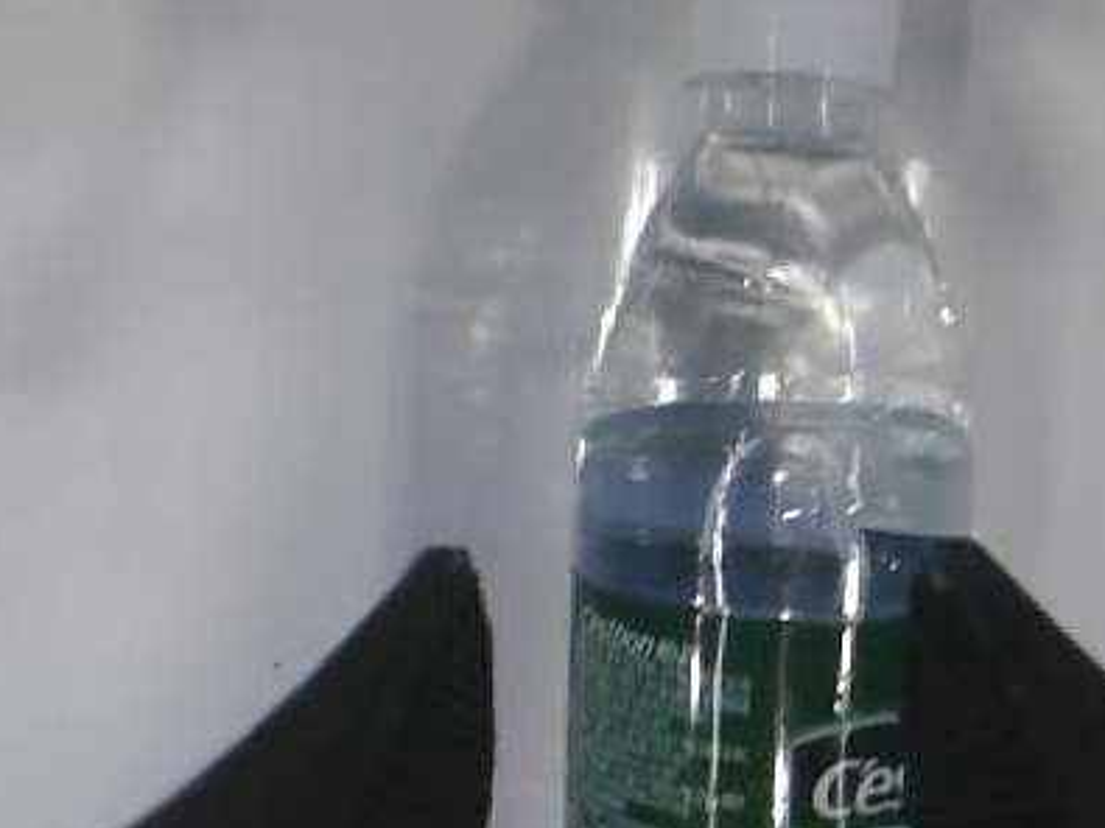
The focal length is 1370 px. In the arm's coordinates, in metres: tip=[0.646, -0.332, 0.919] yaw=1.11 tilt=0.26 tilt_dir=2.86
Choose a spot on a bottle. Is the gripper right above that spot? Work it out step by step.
Bottle: pixel (776, 460)
Where the gripper would land: (707, 385)
Gap right in the image ≈ 0.009 m
Gap up in the image ≈ -0.010 m
Image right, in the arm's axes = (cos(yaw), sin(yaw)) = (cos(1.11), sin(1.11)) = (0.445, 0.896)
Image up, in the arm's axes = (-sin(yaw), cos(yaw)) = (-0.896, 0.445)
Move = gap right × image right + gap up × image up = 0.009 × (0.445, 0.896) + (-0.010) × (-0.896, 0.445) = (0.013, 0.004) m
Goal = tip + move = (0.646, -0.332) + (0.013, 0.004) = (0.659, -0.328) m
Distance to move = √(0.013² + 0.004²) = 0.014 m
Lined up (within 0.02 m)? 0.014 < 0.02, so yes
